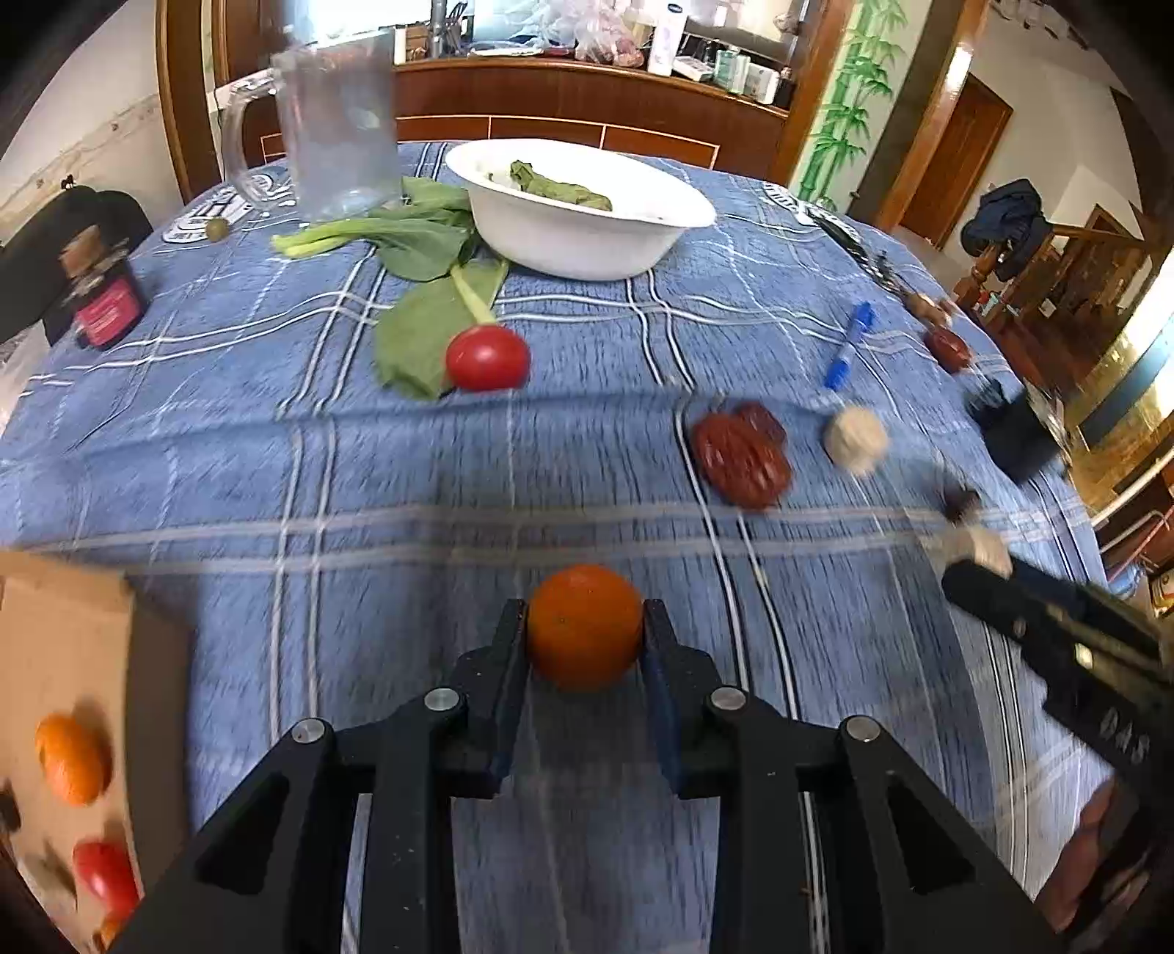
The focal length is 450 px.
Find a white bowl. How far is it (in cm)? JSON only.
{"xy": [548, 236], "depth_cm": 18.9}
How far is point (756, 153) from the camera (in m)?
0.593
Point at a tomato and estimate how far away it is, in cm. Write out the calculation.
Position in the image: (486, 356)
Edges: (445, 357), (530, 357)
Size in pixels = 530 - 445 = 85 px
True size: about 3.3 cm
Depth = focal length * true size / size in pixels = 450 * 3.3 / 85 = 17.5 cm
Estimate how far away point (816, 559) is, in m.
0.161
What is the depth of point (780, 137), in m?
0.553
